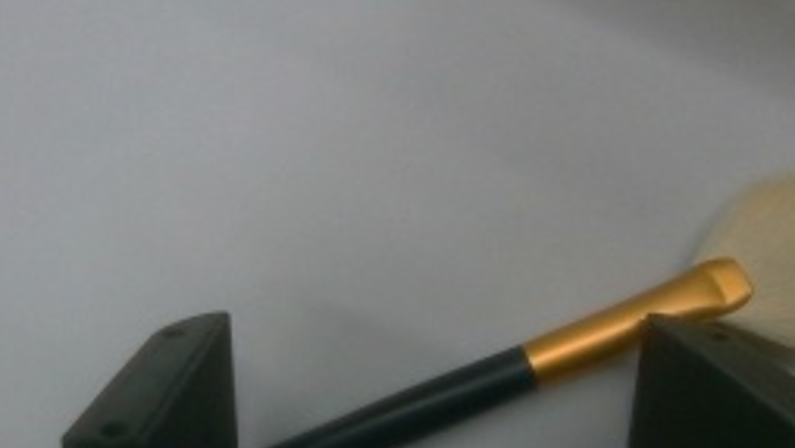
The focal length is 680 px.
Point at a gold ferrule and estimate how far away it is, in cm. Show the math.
Location: (705, 292)
Endpoints: (532, 370), (744, 275)
Apparent size = √((744 − 532)² + (370 − 275)²) = 232 px
Real size ≈ 3.5 cm
Depth = focal length × real size / apparent size = 680 × 3.5 / 232 = 10.3 cm
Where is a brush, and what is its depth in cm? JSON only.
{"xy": [784, 277], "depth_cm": 10.6}
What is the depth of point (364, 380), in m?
0.116
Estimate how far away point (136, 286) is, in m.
0.124
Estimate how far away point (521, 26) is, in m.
0.126
